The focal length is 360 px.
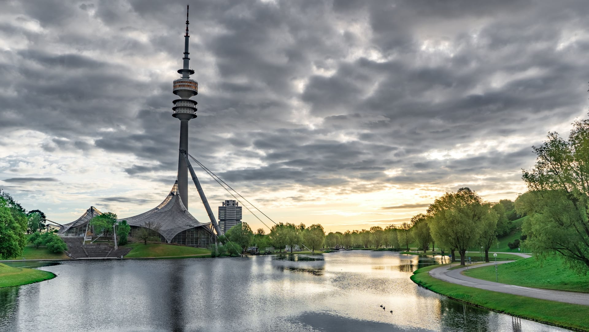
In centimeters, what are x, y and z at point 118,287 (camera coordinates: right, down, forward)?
(-2363, 1622, 4766)

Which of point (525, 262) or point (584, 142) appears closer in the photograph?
point (584, 142)

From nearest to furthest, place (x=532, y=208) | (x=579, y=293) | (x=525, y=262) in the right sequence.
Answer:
(x=579, y=293), (x=532, y=208), (x=525, y=262)

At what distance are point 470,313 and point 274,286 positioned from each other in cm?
2590

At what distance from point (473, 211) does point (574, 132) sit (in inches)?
1513

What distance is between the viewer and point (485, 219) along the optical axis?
2867 inches

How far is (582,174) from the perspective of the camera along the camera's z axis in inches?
1379

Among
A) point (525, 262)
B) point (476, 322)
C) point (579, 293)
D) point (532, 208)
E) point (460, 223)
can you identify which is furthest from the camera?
point (460, 223)

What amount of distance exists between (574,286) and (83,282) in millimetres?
62203

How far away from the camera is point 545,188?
38.7 m

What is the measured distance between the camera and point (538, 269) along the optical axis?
1916 inches

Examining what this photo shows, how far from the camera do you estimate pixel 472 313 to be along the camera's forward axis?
32.2 meters

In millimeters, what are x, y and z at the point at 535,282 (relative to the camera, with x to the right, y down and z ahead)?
(28207, 13611, 41562)

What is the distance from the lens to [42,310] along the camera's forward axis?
33.1 metres

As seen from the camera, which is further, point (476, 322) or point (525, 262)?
point (525, 262)

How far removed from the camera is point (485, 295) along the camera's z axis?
120 ft

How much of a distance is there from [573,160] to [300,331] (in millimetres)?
32557

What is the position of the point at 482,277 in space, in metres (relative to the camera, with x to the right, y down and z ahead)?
(26.49, 15.68, 50.12)

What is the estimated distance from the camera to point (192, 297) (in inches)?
1591

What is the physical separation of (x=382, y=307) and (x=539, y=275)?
82.4ft

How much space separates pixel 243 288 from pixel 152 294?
11.9m

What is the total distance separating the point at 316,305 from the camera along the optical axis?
35719 millimetres
